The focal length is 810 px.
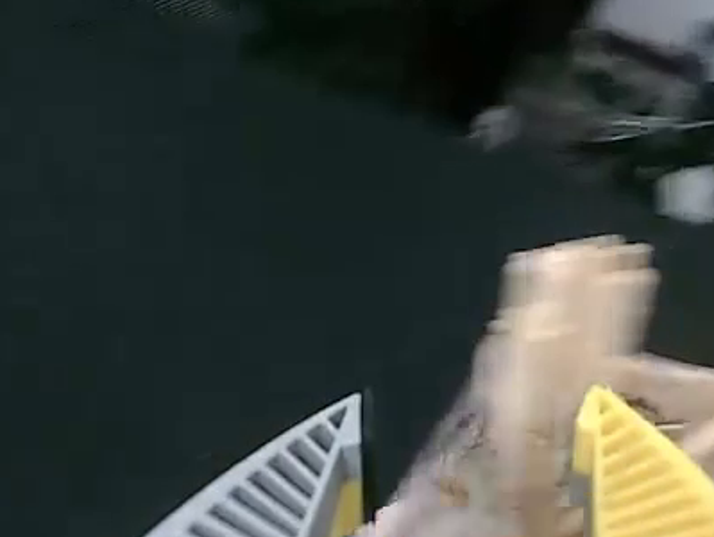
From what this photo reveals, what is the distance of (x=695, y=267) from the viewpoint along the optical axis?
1.534 feet

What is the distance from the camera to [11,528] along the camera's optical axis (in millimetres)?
307

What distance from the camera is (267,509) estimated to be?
3.95 inches

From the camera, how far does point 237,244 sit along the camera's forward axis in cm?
39.6

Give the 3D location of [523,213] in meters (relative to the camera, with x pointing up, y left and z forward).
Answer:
(0.031, -0.094, 0.455)

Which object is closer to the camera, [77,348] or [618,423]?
[618,423]

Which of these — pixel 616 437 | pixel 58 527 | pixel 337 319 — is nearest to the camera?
pixel 616 437

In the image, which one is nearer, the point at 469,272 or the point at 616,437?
the point at 616,437

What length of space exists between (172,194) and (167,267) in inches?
1.67

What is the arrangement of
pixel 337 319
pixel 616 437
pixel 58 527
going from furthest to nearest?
pixel 337 319
pixel 58 527
pixel 616 437

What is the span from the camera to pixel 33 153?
396 millimetres

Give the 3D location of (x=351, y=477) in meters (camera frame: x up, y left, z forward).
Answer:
(-0.029, 0.001, 0.115)

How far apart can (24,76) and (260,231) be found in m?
0.141

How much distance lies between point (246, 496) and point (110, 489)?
0.790ft

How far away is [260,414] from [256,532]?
26.0 centimetres

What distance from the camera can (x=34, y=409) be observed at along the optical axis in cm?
33.2

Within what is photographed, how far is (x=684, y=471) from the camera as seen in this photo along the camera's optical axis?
10.6 cm

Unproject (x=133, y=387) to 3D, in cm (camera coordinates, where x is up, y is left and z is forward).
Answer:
(-4.9, 9.2, 34.6)

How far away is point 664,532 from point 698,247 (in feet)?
1.378

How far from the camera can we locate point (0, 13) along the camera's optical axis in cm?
43.7

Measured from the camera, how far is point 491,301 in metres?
0.416

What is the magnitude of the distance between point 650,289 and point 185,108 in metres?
0.273
